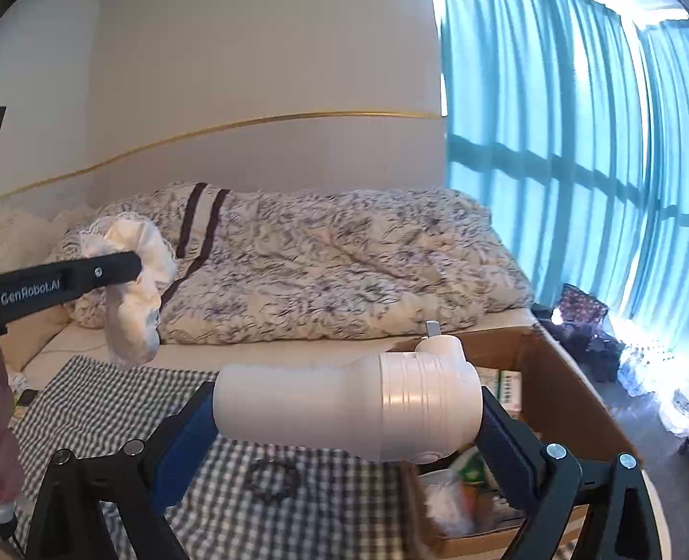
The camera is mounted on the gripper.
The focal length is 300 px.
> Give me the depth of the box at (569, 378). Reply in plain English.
I'd estimate 280 mm.
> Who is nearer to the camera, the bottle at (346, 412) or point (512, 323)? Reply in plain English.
That would be the bottle at (346, 412).
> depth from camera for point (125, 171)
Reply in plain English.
I'd say 1261 mm.
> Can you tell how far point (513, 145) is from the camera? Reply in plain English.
Close to 1236 mm.
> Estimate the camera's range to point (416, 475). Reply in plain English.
About 201 mm from the camera.
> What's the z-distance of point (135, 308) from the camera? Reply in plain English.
Estimated at 153 mm.
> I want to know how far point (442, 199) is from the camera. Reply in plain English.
878 mm.
